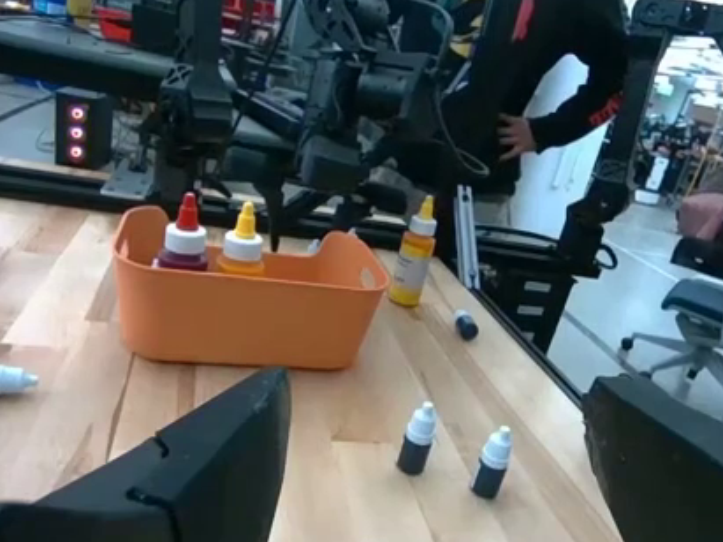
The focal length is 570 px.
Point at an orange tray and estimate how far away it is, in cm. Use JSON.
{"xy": [287, 317], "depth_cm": 43.4}
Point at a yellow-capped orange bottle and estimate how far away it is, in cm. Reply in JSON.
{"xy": [416, 252], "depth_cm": 62.4}
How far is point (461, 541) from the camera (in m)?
0.349
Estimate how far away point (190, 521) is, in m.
0.062
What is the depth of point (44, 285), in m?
0.491
